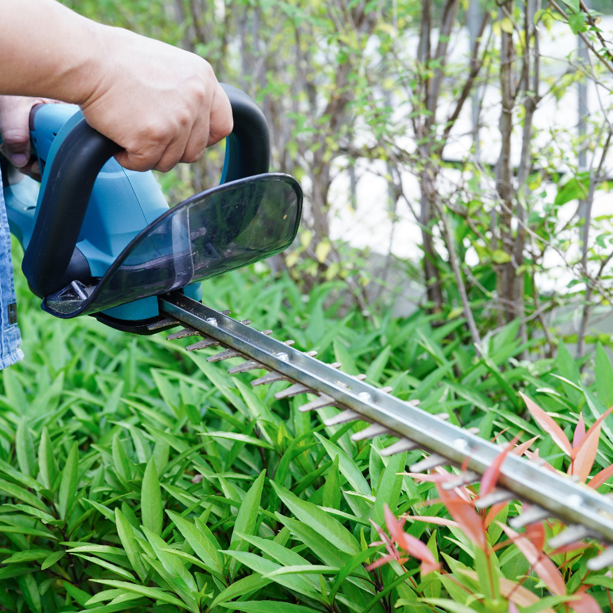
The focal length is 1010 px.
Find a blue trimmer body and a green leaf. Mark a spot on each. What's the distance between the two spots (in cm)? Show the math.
Blue trimmer body: at (133, 221), depth ≈ 82.1 cm
Green leaf: at (268, 608), depth ≈ 81.8 cm
Gap in the image plane ≈ 33.2 cm
Depth gap = 82.1 - 81.8 = 0.3 cm
Distance = √(gap in the image plane² + depth gap²) = √(33.2² + 0.3²) = 33.2 cm
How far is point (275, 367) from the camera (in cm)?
76.1
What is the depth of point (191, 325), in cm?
80.5
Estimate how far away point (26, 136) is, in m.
0.908
